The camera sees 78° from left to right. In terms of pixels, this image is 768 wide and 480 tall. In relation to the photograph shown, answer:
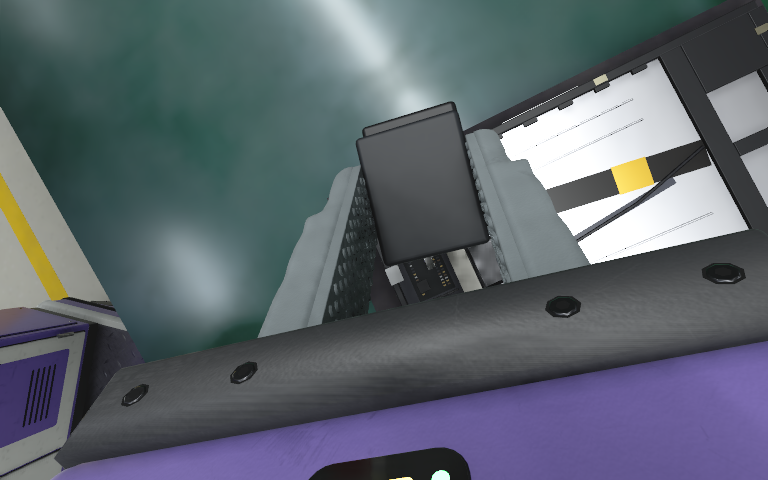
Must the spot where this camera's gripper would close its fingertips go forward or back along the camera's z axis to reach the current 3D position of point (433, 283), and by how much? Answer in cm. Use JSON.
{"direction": "forward", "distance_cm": 6.0}

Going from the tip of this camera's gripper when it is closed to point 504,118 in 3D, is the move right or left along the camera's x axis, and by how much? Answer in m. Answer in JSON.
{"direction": "right", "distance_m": 0.049}

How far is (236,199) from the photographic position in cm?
29.3

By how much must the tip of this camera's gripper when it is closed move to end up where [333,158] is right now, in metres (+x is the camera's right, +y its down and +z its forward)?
(-0.044, -0.024, 0.097)

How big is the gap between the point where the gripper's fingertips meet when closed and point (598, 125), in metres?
0.108

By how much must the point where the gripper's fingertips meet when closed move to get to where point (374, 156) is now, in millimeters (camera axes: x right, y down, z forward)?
(-18, -7, -8)

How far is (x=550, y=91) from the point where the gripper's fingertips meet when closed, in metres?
0.105

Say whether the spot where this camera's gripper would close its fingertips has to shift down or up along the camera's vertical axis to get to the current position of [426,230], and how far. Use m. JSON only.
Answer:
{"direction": "down", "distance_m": 0.021}

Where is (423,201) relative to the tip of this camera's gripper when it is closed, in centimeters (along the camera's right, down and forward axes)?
(0.0, 1.0, -1.2)

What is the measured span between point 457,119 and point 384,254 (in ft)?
0.183

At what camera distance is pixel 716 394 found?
4.8 centimetres

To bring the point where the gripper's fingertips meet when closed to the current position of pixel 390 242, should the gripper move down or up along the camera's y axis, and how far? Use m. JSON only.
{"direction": "down", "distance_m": 0.025}

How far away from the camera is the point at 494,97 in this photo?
0.263 m

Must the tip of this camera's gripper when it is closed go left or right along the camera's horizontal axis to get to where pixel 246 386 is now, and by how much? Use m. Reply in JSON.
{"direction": "left", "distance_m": 0.036}

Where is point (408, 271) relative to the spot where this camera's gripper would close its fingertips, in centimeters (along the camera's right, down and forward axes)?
(-0.1, 4.1, 6.3)

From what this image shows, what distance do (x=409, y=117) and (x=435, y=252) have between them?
0.059 m

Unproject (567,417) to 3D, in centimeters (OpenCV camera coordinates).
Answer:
(2.0, 1.9, 5.1)

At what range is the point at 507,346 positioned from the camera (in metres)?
0.063

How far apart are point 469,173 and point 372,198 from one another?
0.037 metres

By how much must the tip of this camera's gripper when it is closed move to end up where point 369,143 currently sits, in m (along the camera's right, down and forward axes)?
(-0.020, -0.012, -0.007)
